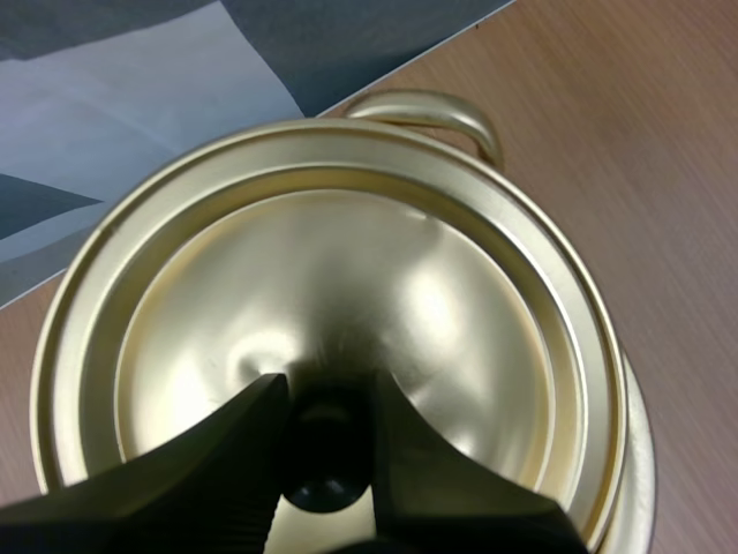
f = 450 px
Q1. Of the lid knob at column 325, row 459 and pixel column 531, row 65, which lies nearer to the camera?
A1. The lid knob at column 325, row 459

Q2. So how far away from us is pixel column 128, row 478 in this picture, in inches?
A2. Roughly 3 inches

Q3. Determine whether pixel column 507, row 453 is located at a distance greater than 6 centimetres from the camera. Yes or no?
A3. Yes

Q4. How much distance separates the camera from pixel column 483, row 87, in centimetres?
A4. Roughly 22 centimetres

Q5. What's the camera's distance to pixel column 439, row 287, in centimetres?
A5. Roughly 14 centimetres

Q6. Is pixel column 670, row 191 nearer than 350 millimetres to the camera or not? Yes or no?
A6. Yes

